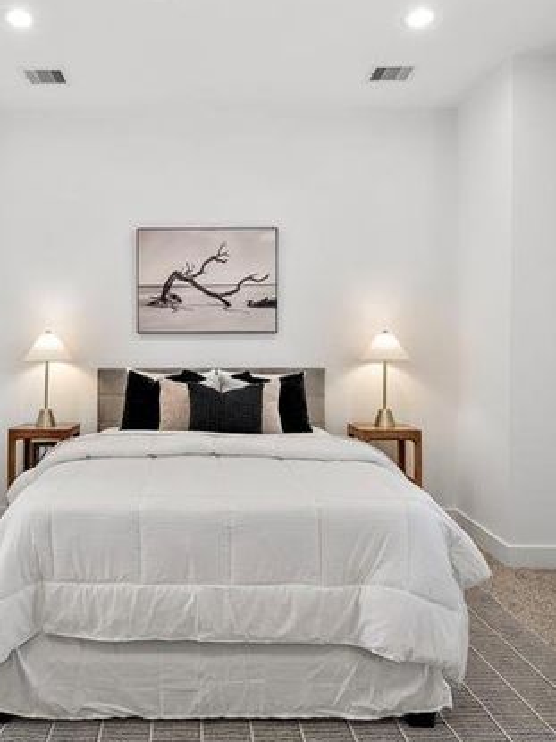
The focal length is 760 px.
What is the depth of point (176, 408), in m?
4.21
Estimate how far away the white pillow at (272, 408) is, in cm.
419.5
